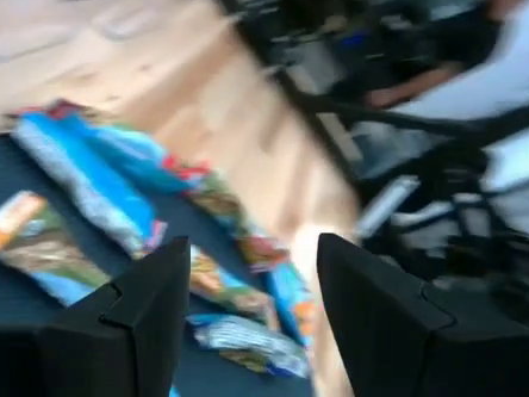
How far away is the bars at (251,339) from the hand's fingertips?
It's 224 millimeters.
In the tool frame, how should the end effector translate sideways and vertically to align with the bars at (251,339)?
You'd move 13 millimeters to the right and 165 millimeters down.
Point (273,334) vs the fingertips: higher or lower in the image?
In the image, point (273,334) appears lower than the fingertips.
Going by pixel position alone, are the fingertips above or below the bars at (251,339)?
In the image, the fingertips are above the bars at (251,339).
